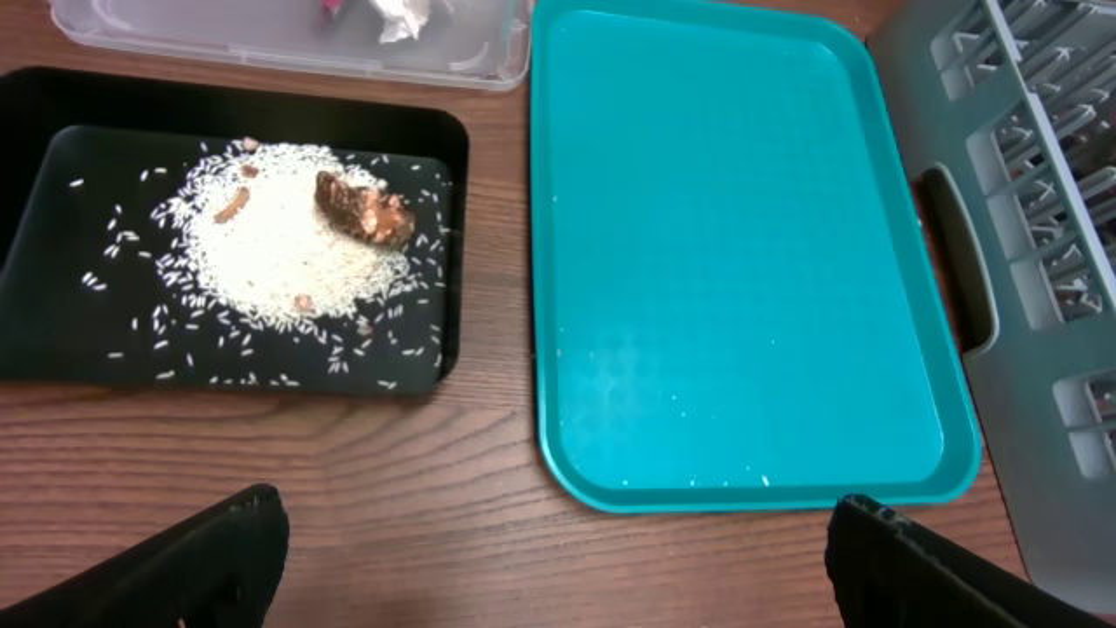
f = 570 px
* **length estimate for the brown scrap at pixel (370, 215):** 6.0cm
* **grip width for the brown scrap at pixel (370, 215):** 3.3cm
